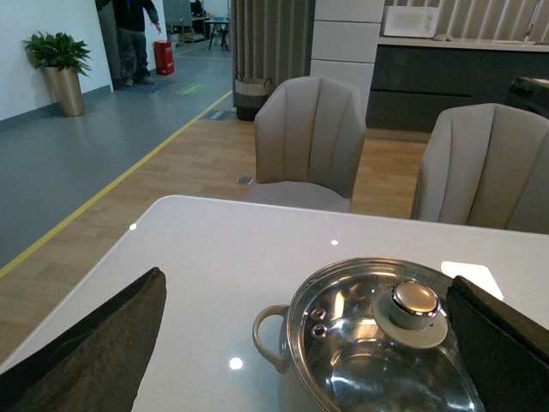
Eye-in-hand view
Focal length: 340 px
The distance between the lens and the point at x=309, y=78 is one thousand three hundred fifty-six millimetres.
The point at x=198, y=315 has a depth from the camera of five hundred thirty-seven millimetres.
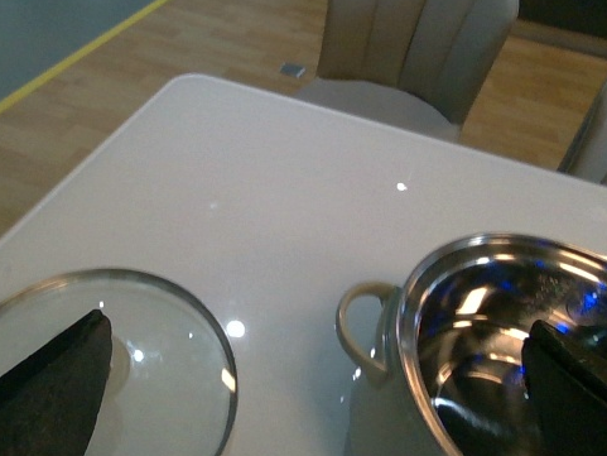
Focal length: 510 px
The distance between the lens and the point at x=297, y=262 is five hundred thirty-five millimetres.
The point at x=109, y=185 has a depth from the camera of five hundred seventy-six millimetres.
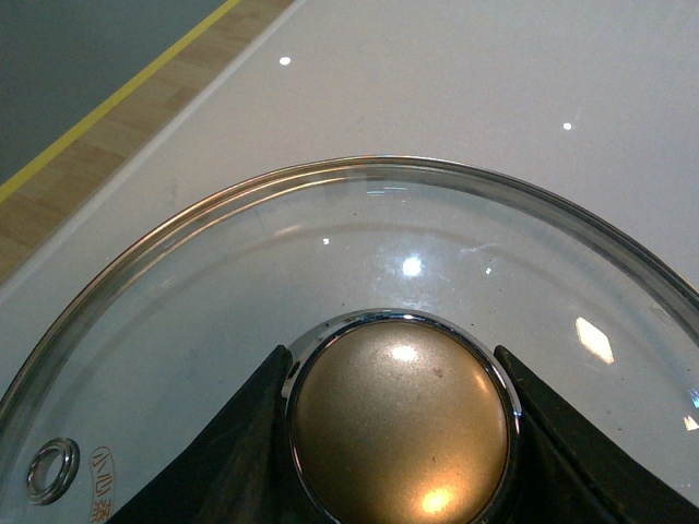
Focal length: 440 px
The distance between the lens and the point at x=549, y=107 is two hundred thirty-eight millimetres.
The point at x=522, y=81 has a depth from the camera of two hundred fifty-two millimetres.
